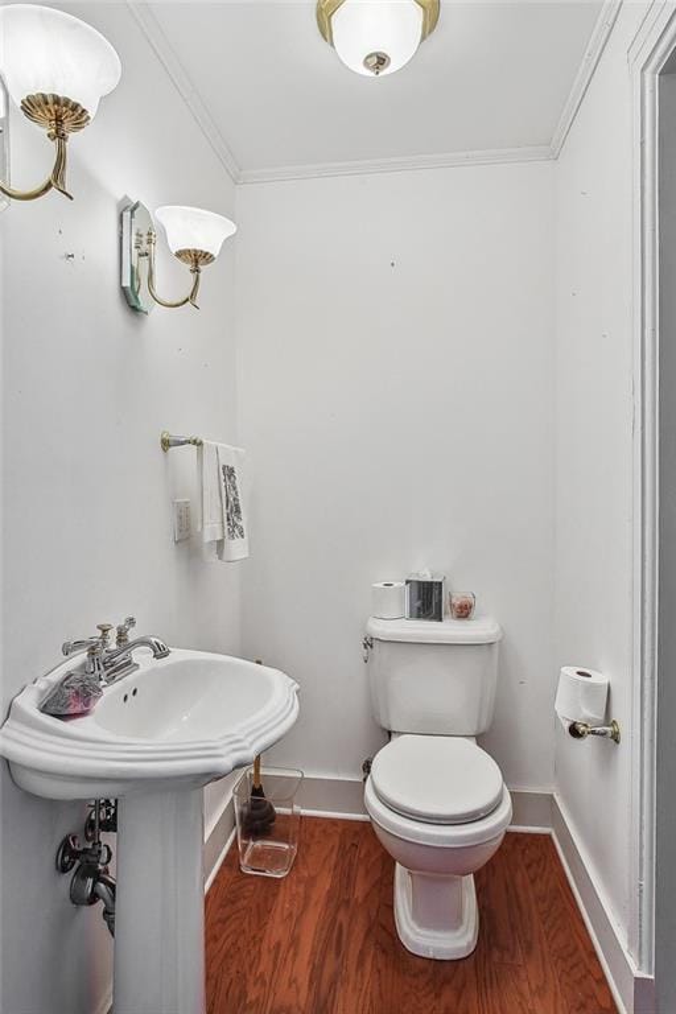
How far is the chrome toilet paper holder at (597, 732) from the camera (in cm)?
133.3
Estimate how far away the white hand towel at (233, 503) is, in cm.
163.6
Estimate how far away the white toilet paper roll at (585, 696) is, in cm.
137.8
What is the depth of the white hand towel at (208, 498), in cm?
152.9
